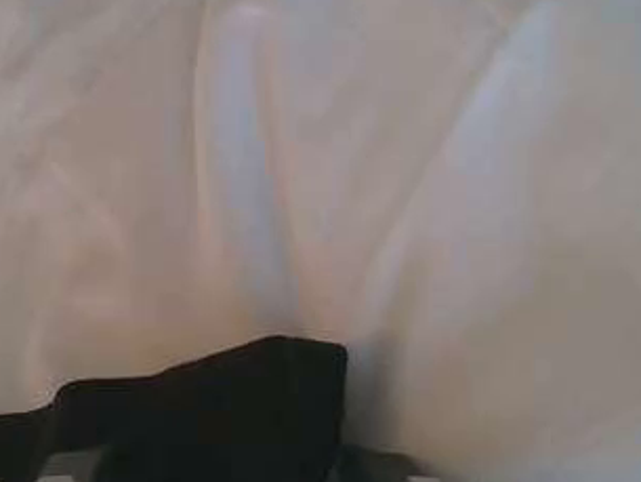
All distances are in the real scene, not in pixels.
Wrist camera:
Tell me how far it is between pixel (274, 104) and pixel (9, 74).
approx 22.7 cm
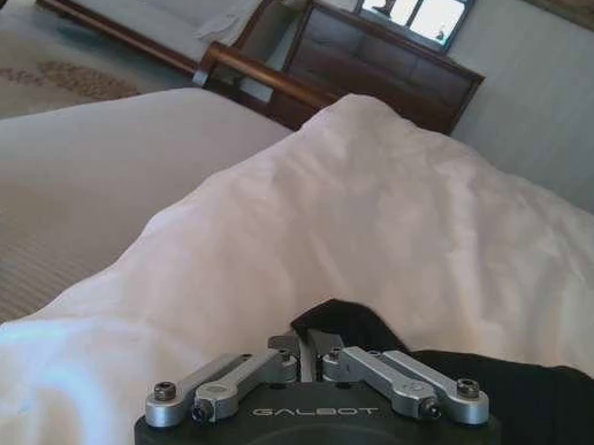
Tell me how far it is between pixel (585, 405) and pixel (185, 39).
approx 288.5 cm
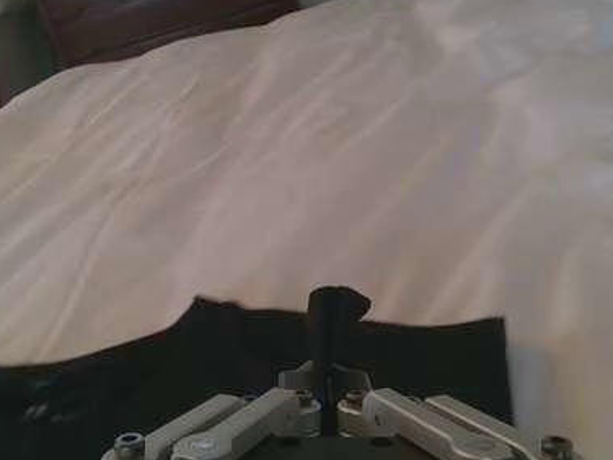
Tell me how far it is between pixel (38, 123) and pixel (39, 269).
approx 71.1 cm
